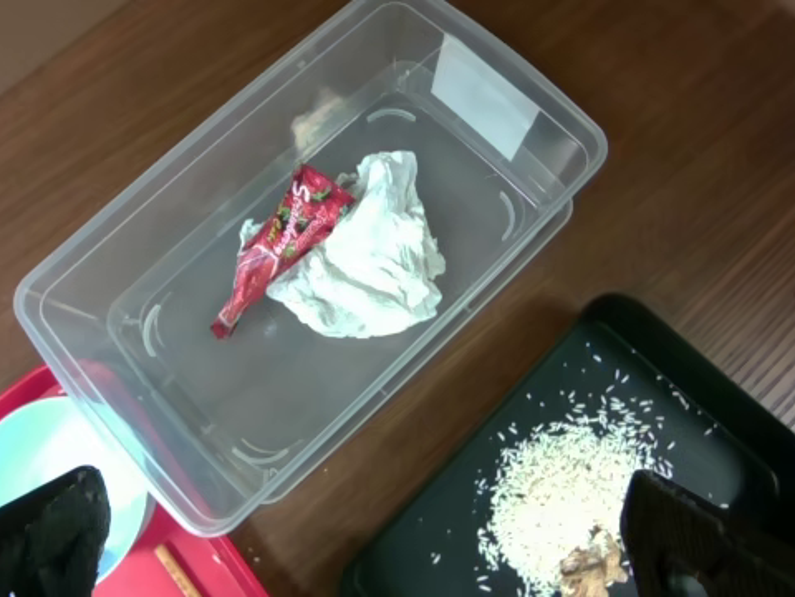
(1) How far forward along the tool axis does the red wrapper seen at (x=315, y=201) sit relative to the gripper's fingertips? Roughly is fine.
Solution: roughly 30 centimeters
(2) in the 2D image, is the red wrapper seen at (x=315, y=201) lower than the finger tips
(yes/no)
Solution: no
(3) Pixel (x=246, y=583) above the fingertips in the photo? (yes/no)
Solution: no
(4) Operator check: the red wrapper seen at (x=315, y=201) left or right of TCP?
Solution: left
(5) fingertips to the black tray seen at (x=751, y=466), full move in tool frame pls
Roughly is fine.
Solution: 26 centimeters to the right, 18 centimeters down, 21 centimeters forward
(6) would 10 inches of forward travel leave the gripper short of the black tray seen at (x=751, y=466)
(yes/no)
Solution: no
